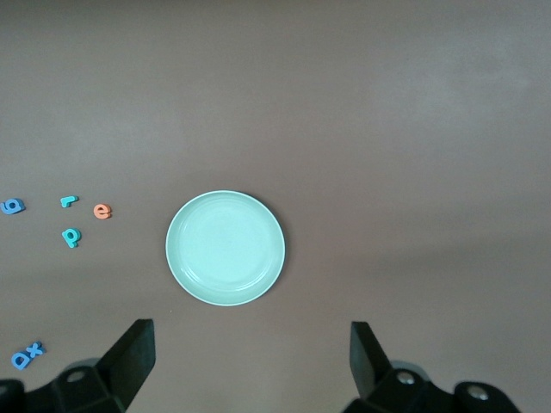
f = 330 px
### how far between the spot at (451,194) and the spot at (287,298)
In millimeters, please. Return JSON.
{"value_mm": 331}

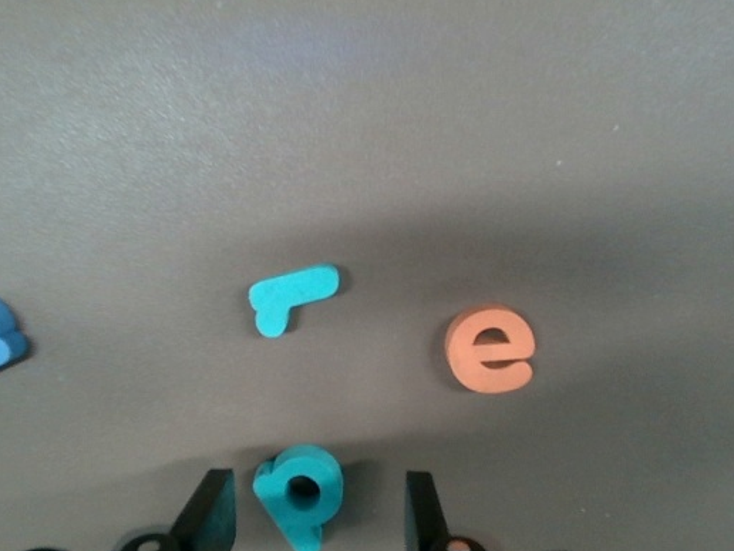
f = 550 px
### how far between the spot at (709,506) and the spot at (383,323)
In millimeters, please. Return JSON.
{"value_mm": 123}

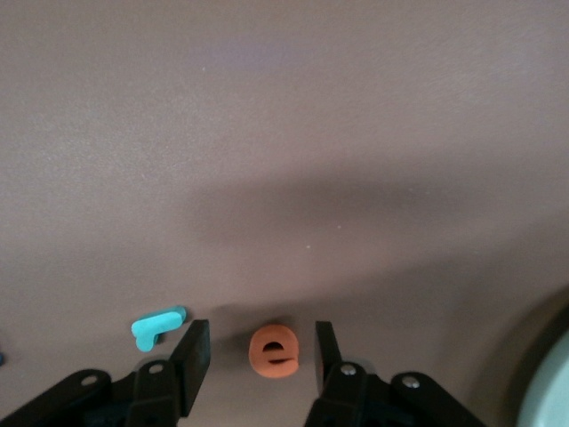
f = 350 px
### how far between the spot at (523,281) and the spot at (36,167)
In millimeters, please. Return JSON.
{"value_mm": 253}

